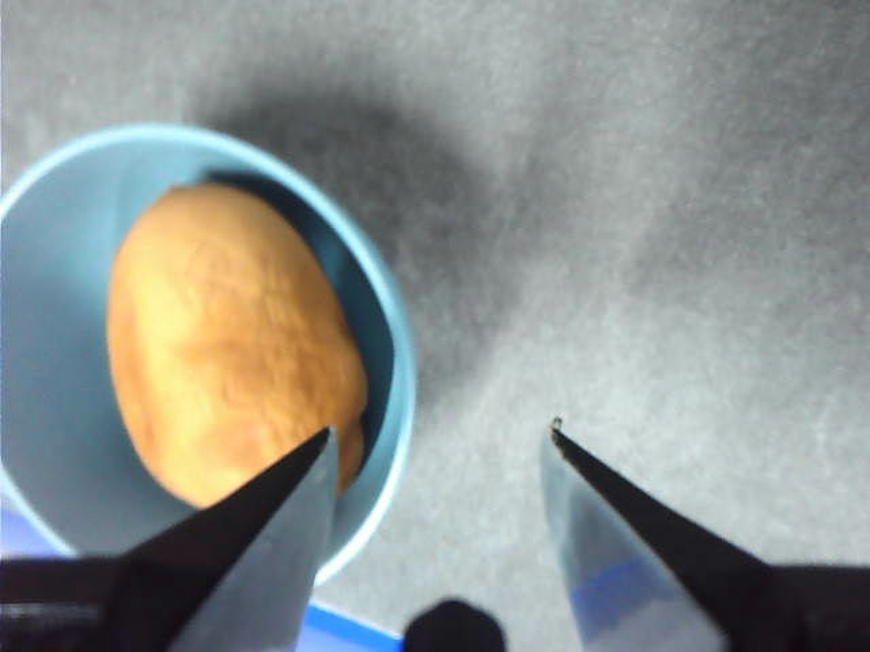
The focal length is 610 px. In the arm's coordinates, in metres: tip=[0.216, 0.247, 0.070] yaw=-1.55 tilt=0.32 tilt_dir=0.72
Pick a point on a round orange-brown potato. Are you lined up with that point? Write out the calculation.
Round orange-brown potato: pixel (234, 353)
Going straight down, the gripper lands at: (486, 378)
Error right in the image ≈ -0.056 m
Error up in the image ≈ 0.015 m
Image right, in the arm's axes = (cos(yaw), sin(yaw)) = (cos(-1.55), sin(-1.55)) = (0.021, -1.000)
Image up, in the arm's axes = (-sin(yaw), cos(yaw)) = (1.000, 0.021)
Move = error right * image right + error up * image up = -0.056 * (0.021, -1.000) + 0.015 * (1.000, 0.021) = (0.014, 0.056) m
Goal = tip + move = (0.216, 0.247) + (0.014, 0.056) = (0.230, 0.303) m
Distance to move = sqrt(0.014^2 + 0.056^2) = 0.058 m
Lined up (within 0.02 m)? 0.058 >= 0.02, so no
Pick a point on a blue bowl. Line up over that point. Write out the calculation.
Blue bowl: pixel (74, 476)
Going straight down, the gripper lands at: (486, 378)
Error right in the image ≈ -0.115 m
Error up in the image ≈ -0.027 m
Image right, in the arm's axes = (cos(yaw), sin(yaw)) = (cos(-1.55), sin(-1.55)) = (0.021, -1.000)
Image up, in the arm's axes = (-sin(yaw), cos(yaw)) = (1.000, 0.021)
Move = error right * image right + error up * image up = -0.115 * (0.021, -1.000) + (-0.027) * (1.000, 0.021) = (-0.029, 0.114) m
Goal = tip + move = (0.216, 0.247) + (-0.029, 0.114) = (0.187, 0.361) m
Distance to move = sqrt((-0.029)^2 + 0.114^2) = 0.118 m
Lined up to begin with (within 0.02 m)? 0.118 >= 0.02, so no
